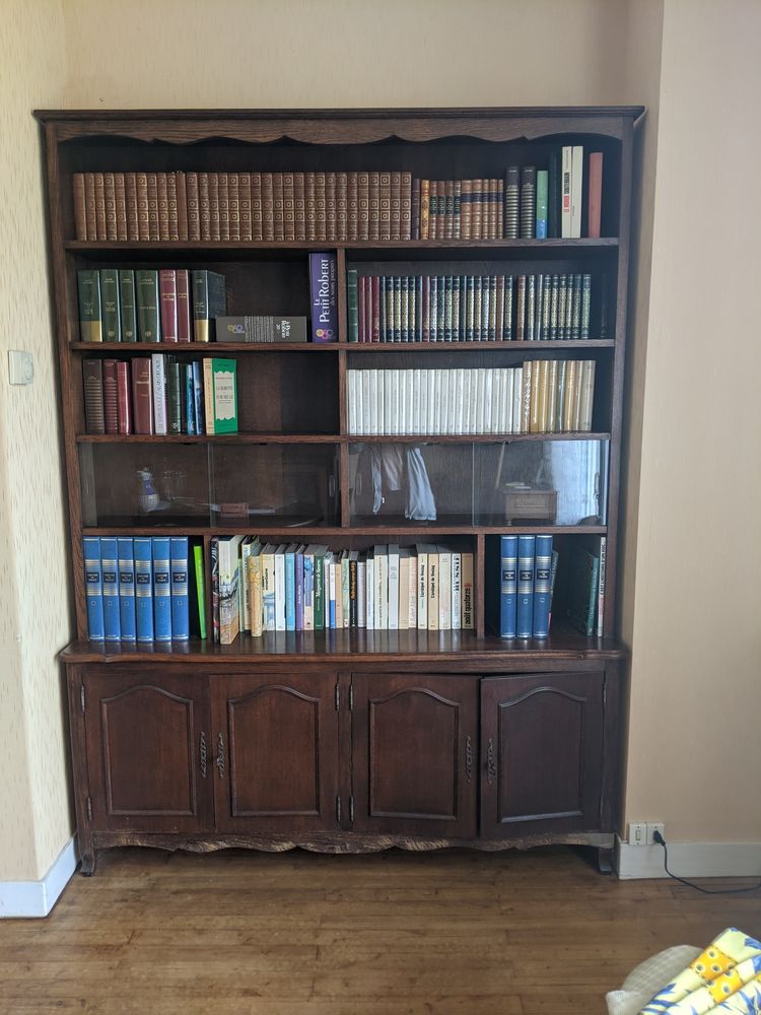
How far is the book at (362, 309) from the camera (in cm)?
228.8
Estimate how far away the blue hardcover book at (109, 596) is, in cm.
219.6
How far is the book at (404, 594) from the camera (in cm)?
249.6
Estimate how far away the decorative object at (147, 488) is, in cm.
240.1
